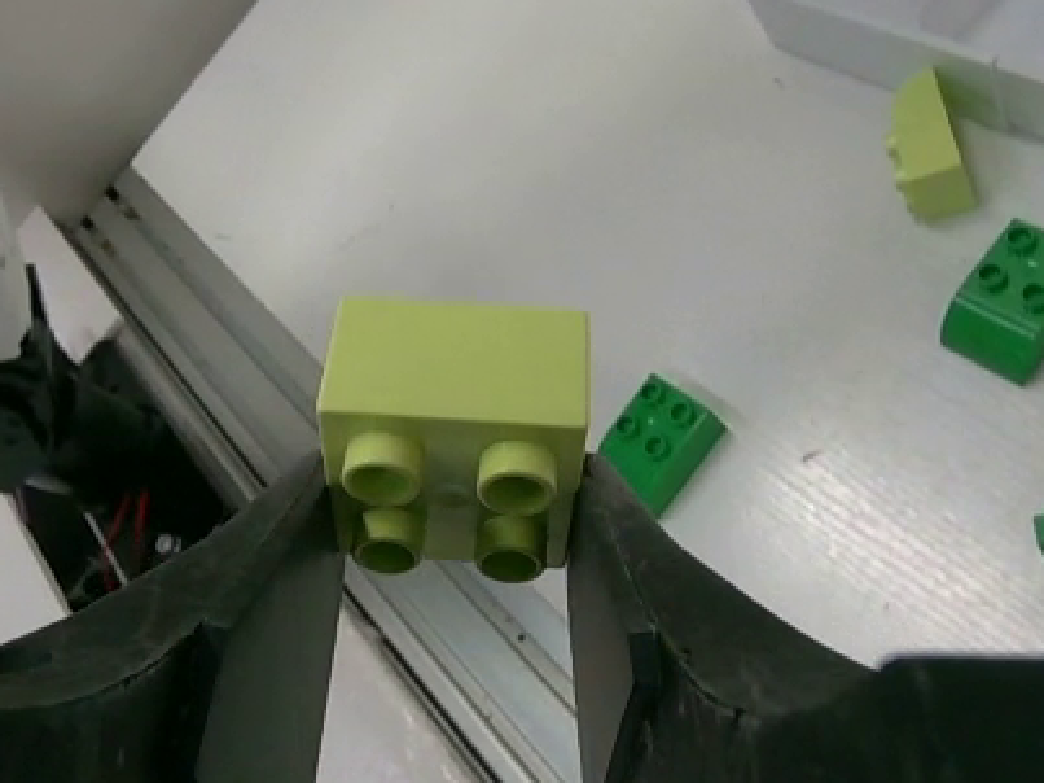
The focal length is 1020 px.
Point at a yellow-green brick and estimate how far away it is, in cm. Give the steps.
Location: (452, 405)
Endpoints: (322, 430), (583, 447)
Size in pixels = sqrt((583 - 322)^2 + (447 - 430)^2) = 262 px
Actual size: about 3.1 cm
Depth = focal length * actual size / size in pixels = 1020 * 3.1 / 262 = 12.1 cm
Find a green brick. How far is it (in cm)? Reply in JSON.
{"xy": [1021, 299], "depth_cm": 33.5}
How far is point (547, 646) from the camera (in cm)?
40.8
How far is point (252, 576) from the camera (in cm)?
9.5
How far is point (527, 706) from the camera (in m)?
0.407
